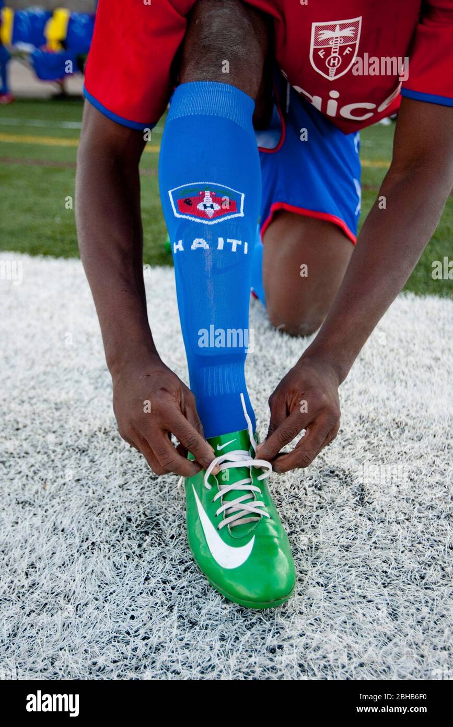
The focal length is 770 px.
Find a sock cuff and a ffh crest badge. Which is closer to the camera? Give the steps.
Sock cuff: pixel (212, 102), depth ≈ 84.4 cm
Ffh crest badge: pixel (335, 46), depth ≈ 96.8 cm
Comparison: 84.4 < 96.8
Closer to the camera: sock cuff
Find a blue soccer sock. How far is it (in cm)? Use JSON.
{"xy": [211, 241], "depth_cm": 82.4}
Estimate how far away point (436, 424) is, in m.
1.088
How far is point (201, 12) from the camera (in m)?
0.872
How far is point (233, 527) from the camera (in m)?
0.842
